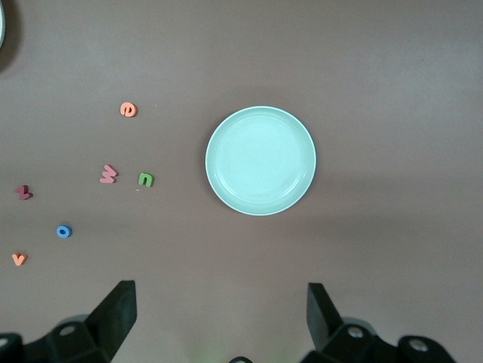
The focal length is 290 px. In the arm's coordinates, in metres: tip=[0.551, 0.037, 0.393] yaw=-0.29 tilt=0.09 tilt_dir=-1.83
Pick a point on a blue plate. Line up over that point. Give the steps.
Blue plate: pixel (260, 151)
Going straight down, the gripper lands at: (234, 171)
Offset right in the picture ≈ 0.049 m
Offset up in the picture ≈ 0.035 m
Picture right, in the arm's axes = (cos(yaw), sin(yaw)) = (cos(-0.29), sin(-0.29)) = (0.958, -0.286)
Picture up, in the arm's axes = (-sin(yaw), cos(yaw)) = (0.286, 0.958)
Move = offset right × picture right + offset up × picture up = 0.049 × (0.958, -0.286) + 0.035 × (0.286, 0.958) = (0.057, 0.020) m
New position = tip + move = (0.551, 0.037) + (0.057, 0.020) = (0.608, 0.057) m
Length of the move = √(0.057² + 0.020²) = 0.060 m
Lined up already (within 0.02 m)? 0.060 ≥ 0.02, so no
